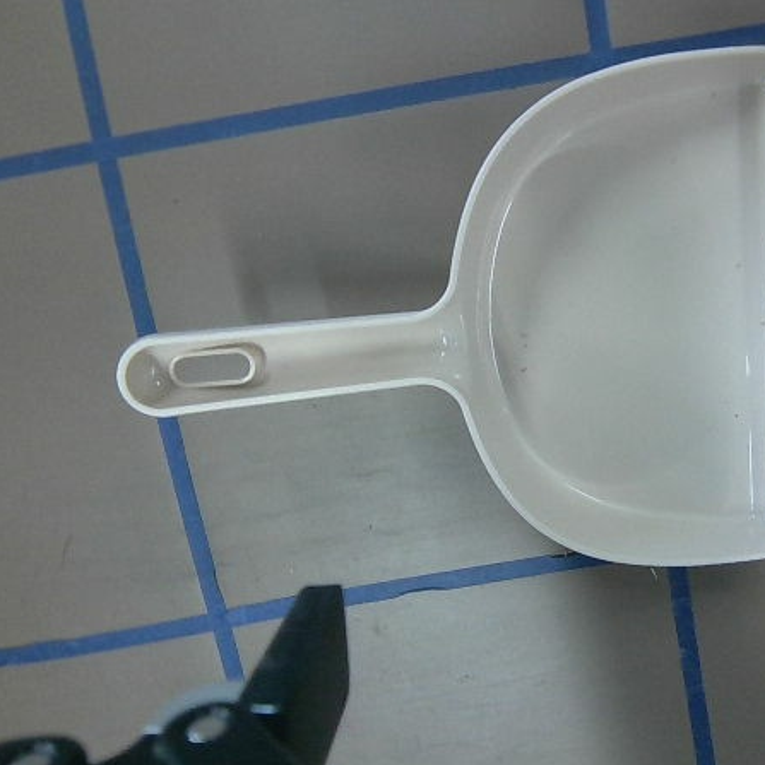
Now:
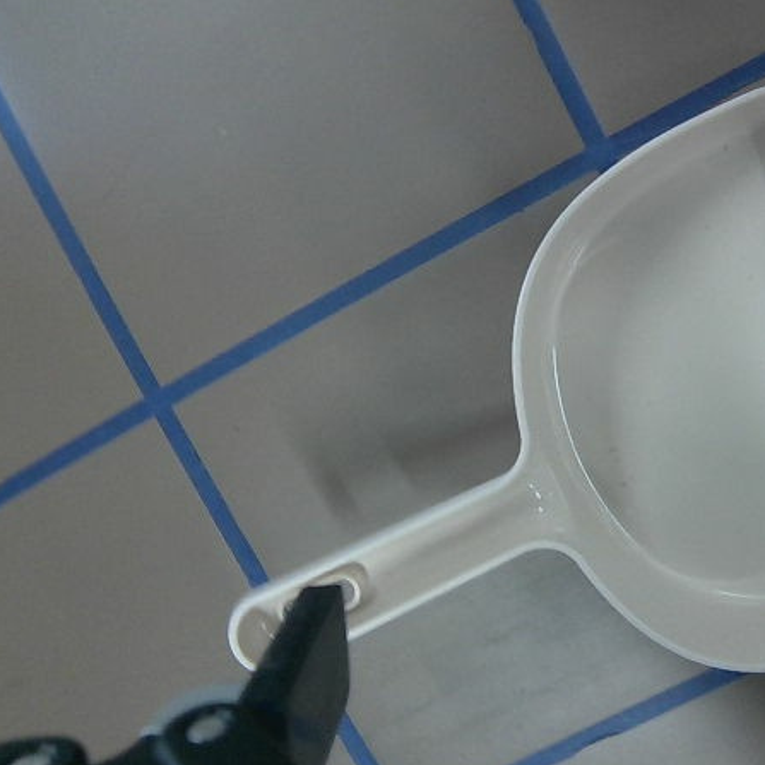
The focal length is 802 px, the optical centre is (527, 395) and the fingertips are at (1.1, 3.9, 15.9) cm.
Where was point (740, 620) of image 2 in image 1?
[583, 516]
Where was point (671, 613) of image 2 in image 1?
[528, 489]
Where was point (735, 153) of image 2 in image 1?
[719, 102]
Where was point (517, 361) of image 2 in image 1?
[465, 220]
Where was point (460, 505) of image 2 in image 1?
[371, 323]
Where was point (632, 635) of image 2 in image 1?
[487, 504]
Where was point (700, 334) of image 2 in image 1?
[635, 255]
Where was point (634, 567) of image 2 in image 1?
[508, 441]
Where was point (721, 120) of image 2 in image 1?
[714, 64]
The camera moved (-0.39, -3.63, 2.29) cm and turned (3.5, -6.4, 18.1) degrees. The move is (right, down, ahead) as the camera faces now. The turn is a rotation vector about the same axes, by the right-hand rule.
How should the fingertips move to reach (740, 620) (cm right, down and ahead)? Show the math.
Same point in image 1: (583, 516)
Lens distortion: small
Without the rotation = (583, 516) rotated by (-3.5, 6.4, -18.1) degrees = (718, 530)
Shift in y = 530 − 620 = -90 px
Pixels from centre = 530 − 395 = 135 px
Depth = (focal length × move down − pixels from centre × move ahead) / shift = (802 × (-3.63) − 135 × 2.29) / (-90) = (-2911.26 − 309.15) / (-90) = -3220.41 / (-90) = 35.8 cm
Right of the camera = (x − centre x) × depth / focal length = (740 − 527) × 35.8 / 802 = 9.5 cm
Down from the camera = (y − centre y) × depth / focal length = (620 − 395) × 35.8 / 802 = 10.0 cm
From the fingertips = (right, down, depth) − fingertips = (9.5, 10.0, 35.8) − (1.1, 3.9, 15.9) = (8.4, 6.1, 19.9) cm
Between the fingers? no
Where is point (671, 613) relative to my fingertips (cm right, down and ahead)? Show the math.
Same point in image 1: (528, 489)
Lens distortion: small
Without the rotation = (528, 489) rotated by (-3.5, 6.4, -18.1) degrees = (654, 520)
Shift in y = 520 − 613 = -93 px
Pixels from centre = 520 − 395 = 125 px
Depth = (focal length × move down − pixels from centre × move ahead) / shift = (802 × (-3.63) − 125 × 2.29) / (-93) = (-2911.26 − 286.25) / (-93) = -3197.51 / (-93) = 34.4 cm
Right of the camera = (x − centre x) × depth / focal length = (671 − 527) × 34.4 / 802 = 6.2 cm
Down from the camera = (y − centre y) × depth / focal length = (613 − 395) × 34.4 / 802 = 9.4 cm
From the fingertips = (right, down, depth) − fingertips = (6.2, 9.4, 34.4) − (1.1, 3.9, 15.9) = (5.1, 5.5, 18.5) cm
Between the fingers? no
